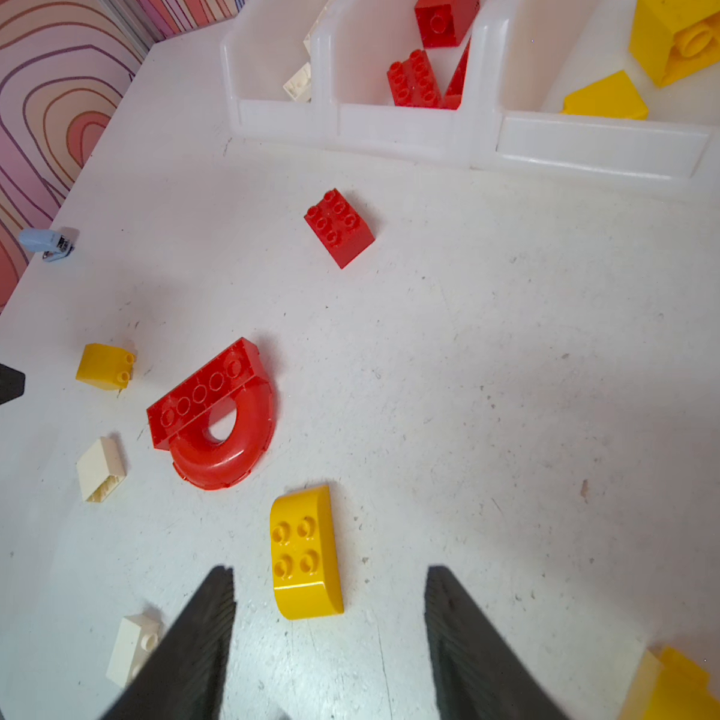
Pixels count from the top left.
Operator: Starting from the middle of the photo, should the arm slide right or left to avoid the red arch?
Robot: right
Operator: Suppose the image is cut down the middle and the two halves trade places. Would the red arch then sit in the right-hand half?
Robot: yes
